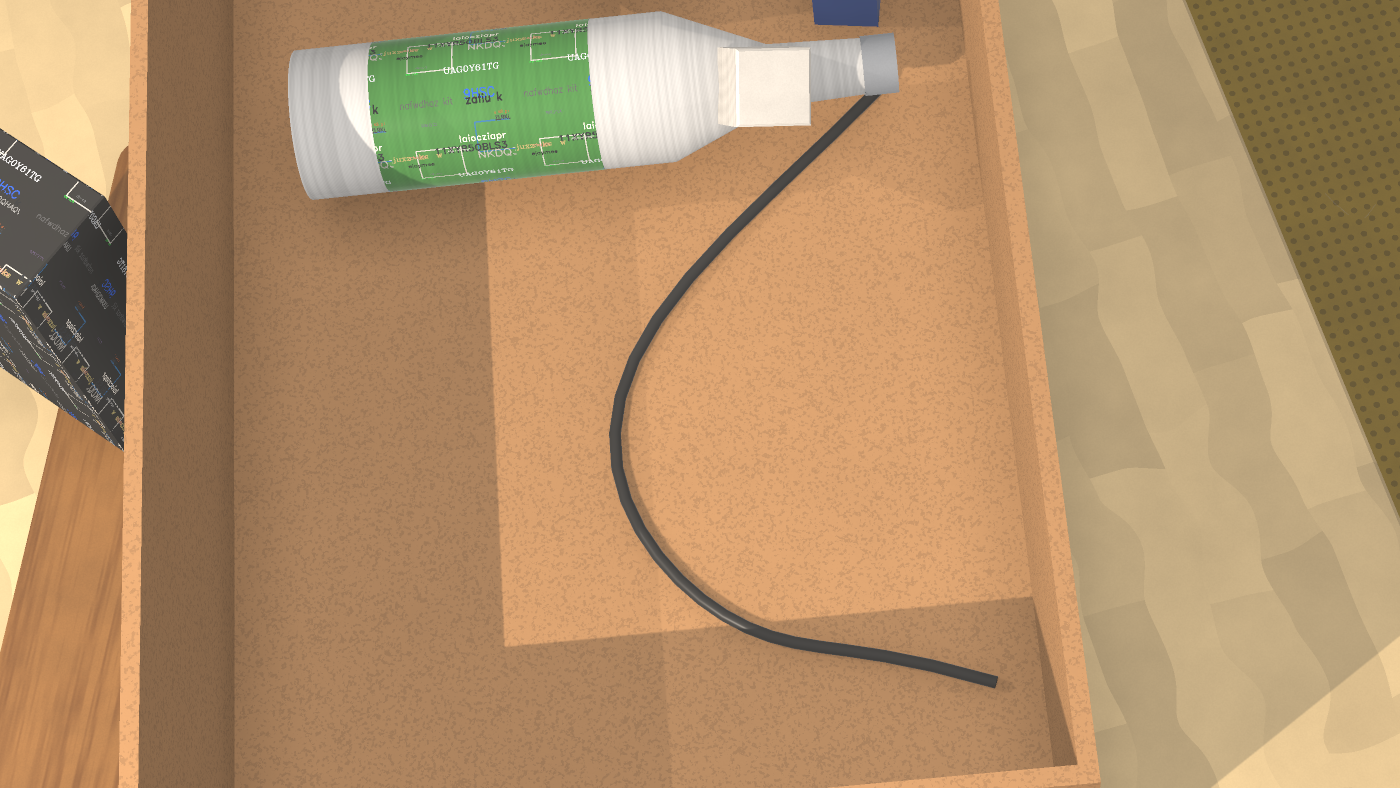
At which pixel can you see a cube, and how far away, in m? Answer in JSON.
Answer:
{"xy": [764, 86], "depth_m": 1.376}

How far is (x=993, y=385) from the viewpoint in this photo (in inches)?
54.82

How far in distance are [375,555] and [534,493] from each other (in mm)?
83

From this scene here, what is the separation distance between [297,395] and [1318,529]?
1.656 ft

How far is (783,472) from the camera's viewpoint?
1.38 m

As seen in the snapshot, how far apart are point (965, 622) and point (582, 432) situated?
212 mm

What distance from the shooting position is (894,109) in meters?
1.46

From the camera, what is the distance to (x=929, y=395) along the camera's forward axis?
1.39 m

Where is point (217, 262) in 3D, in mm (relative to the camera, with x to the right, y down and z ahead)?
(-241, -66, 1420)

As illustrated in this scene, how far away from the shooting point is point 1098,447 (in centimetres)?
137.9

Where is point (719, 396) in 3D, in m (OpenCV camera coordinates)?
(0.010, 0.001, 1.403)

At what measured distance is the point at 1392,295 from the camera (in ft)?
7.40

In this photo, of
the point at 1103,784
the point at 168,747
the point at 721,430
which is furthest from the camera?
the point at 721,430

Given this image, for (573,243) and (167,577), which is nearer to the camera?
(167,577)

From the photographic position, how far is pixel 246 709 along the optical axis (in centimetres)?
135.9

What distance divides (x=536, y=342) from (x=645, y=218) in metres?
0.09

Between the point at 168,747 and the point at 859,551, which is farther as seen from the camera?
the point at 859,551

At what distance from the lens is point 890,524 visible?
136.8 centimetres
